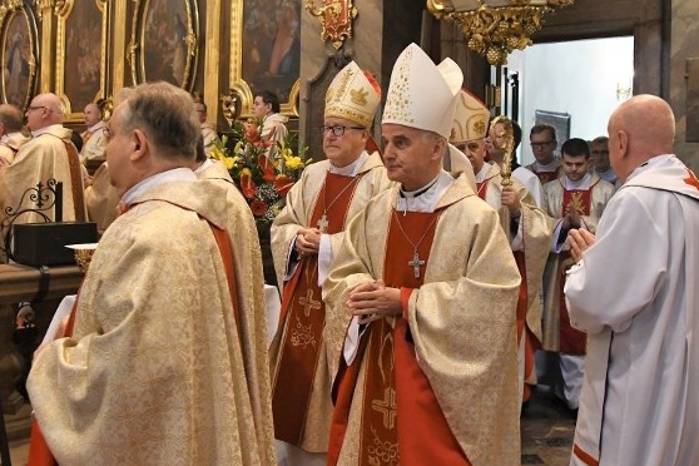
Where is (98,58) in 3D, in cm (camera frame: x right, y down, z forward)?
(-326, -227, 1181)

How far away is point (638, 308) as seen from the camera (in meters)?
2.77

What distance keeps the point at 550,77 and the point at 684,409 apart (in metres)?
8.19

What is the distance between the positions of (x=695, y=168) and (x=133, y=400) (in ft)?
13.2

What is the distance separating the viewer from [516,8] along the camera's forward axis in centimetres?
575

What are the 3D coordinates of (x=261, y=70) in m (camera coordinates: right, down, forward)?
(-0.91, -1.68, 9.34)

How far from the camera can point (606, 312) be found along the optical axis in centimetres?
280

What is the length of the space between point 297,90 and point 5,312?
4175 millimetres

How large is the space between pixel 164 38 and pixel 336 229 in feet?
22.2

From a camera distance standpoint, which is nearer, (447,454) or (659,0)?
(447,454)

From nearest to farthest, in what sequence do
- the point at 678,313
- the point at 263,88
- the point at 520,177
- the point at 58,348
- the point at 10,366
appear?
the point at 58,348 < the point at 678,313 < the point at 10,366 < the point at 520,177 < the point at 263,88

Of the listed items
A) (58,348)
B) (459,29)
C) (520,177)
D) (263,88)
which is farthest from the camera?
(263,88)

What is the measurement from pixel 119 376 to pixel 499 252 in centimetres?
146

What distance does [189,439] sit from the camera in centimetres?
233

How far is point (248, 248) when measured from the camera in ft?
8.68

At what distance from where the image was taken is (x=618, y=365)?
9.47 feet

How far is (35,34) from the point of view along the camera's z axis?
1299 cm

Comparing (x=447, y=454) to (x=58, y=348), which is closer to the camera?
(x=58, y=348)

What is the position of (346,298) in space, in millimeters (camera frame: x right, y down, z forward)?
(-11, 241, 3356)

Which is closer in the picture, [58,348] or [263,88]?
[58,348]

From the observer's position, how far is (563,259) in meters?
6.28

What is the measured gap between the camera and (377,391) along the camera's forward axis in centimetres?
331

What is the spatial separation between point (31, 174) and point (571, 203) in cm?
381
